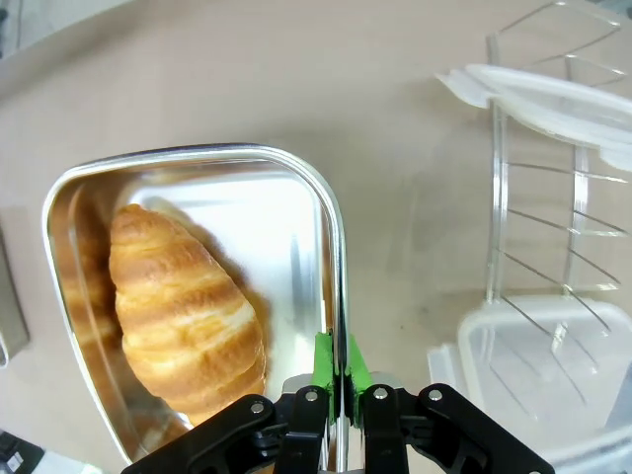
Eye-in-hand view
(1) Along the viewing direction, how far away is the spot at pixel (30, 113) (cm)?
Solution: 28.1 cm
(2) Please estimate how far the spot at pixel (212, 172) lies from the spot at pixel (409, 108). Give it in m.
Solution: 0.176 m
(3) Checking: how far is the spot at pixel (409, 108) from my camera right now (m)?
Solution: 0.264 m
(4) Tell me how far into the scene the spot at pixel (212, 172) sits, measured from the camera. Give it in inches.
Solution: 6.4 in
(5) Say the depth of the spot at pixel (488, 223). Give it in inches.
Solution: 11.1 in
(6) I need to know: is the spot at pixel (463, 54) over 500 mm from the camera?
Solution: Nope
